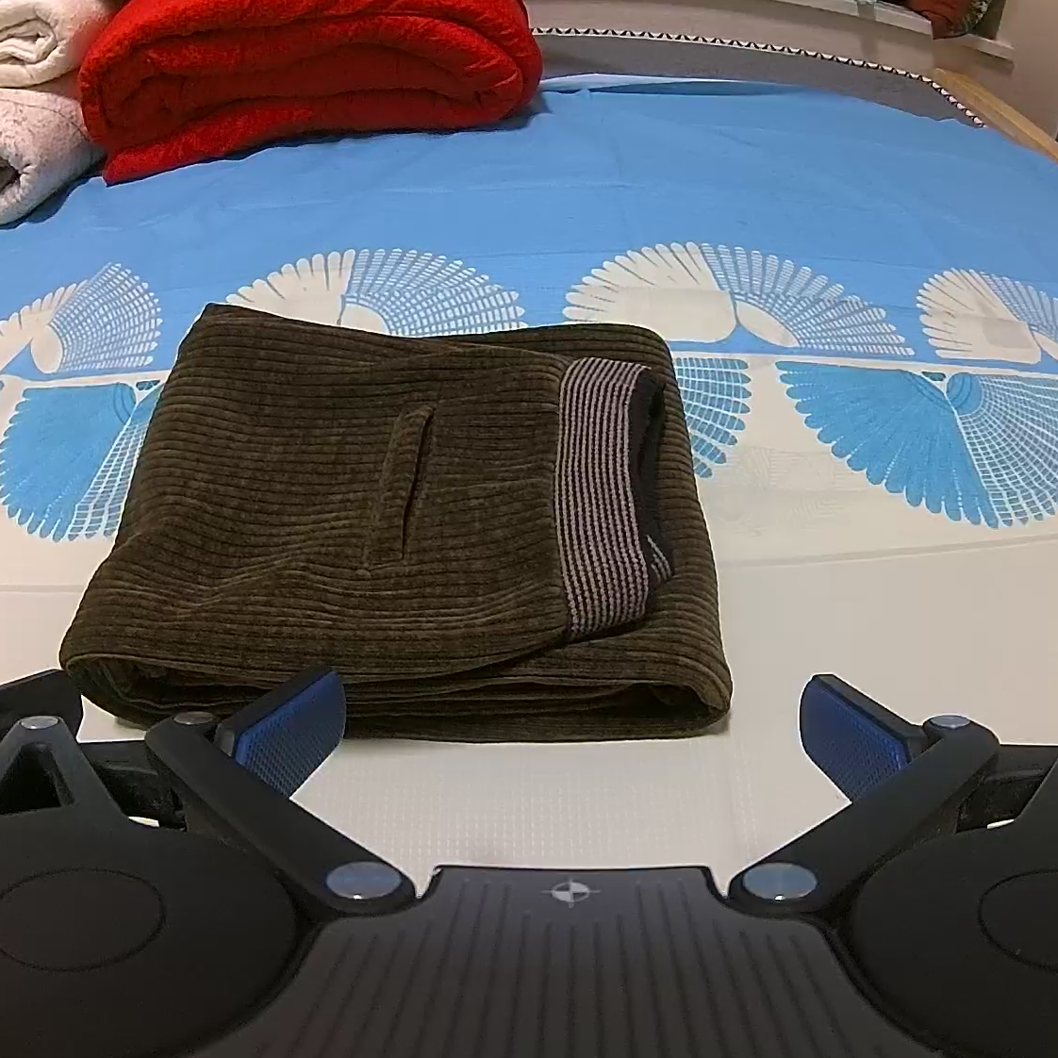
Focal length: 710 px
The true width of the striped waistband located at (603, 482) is 1.7 inches.
